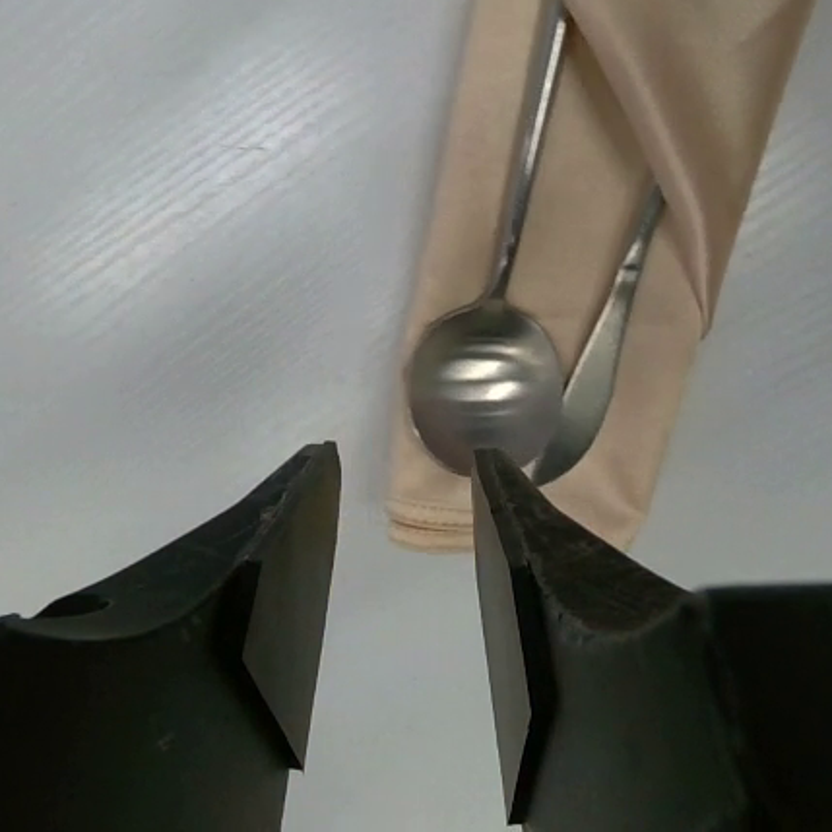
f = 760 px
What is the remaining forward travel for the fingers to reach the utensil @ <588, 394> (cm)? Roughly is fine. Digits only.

6

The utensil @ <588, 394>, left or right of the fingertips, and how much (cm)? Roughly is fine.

right: 5

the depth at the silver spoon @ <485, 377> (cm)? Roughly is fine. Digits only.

22

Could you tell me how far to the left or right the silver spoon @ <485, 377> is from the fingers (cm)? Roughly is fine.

right: 2

